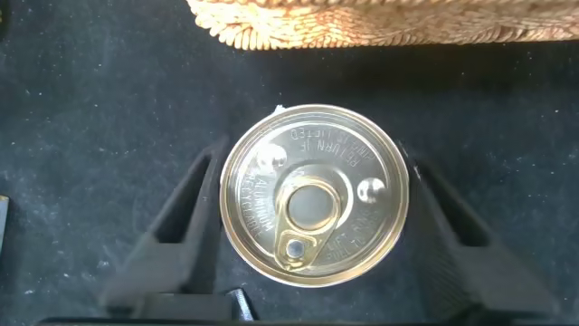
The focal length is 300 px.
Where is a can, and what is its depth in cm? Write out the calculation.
Pixel: (315, 196)
Edges: (220, 195), (408, 195)
Apparent size = 408 - 220 = 188 px
Actual size ≈ 7.1 cm
Distance from the camera = focal length · actual size / apparent size = 300 · 7.1 / 188 = 11.3 cm
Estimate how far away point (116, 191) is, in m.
0.136
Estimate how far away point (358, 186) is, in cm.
10.9
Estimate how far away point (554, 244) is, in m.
0.141
